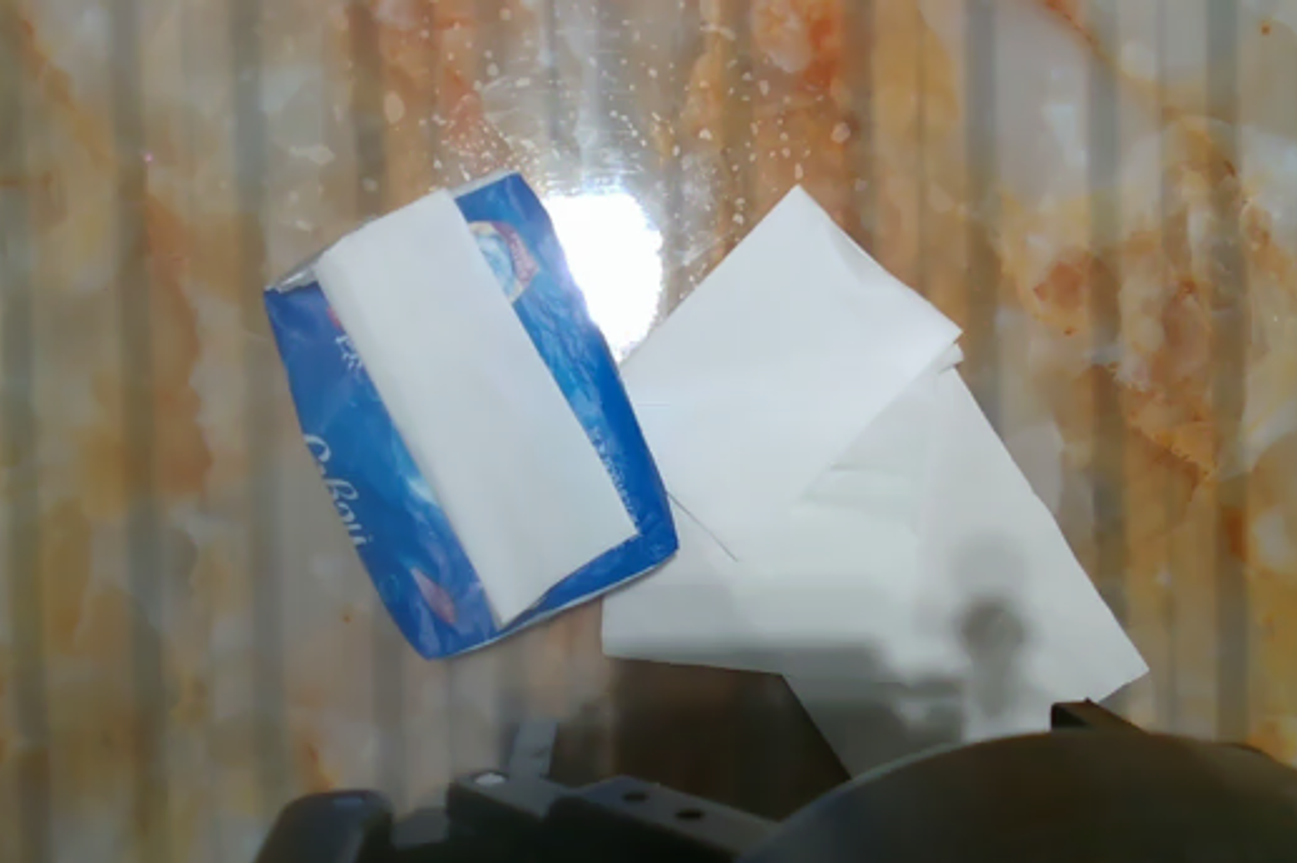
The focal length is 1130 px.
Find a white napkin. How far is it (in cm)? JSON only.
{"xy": [492, 430], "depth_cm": 37.3}
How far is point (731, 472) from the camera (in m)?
0.42
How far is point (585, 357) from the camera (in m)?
0.39
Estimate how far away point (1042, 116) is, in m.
0.42
